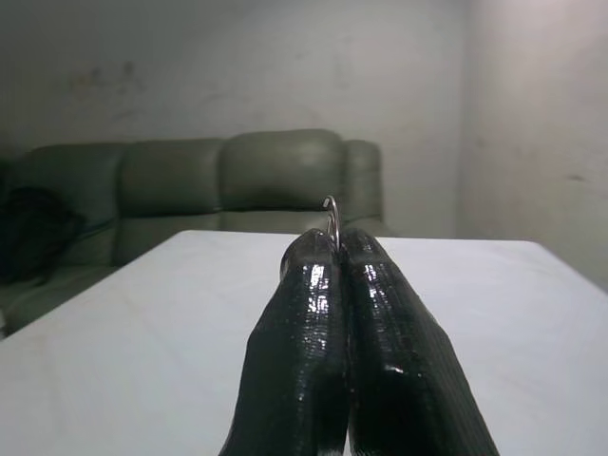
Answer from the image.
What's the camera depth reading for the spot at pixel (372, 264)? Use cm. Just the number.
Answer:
7.7
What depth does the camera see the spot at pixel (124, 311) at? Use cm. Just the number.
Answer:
53.1
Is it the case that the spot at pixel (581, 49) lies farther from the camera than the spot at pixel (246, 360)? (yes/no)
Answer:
yes
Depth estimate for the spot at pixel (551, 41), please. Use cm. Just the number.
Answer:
92.2
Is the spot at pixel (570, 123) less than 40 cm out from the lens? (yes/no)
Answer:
no
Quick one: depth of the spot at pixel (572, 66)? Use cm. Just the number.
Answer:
84.9
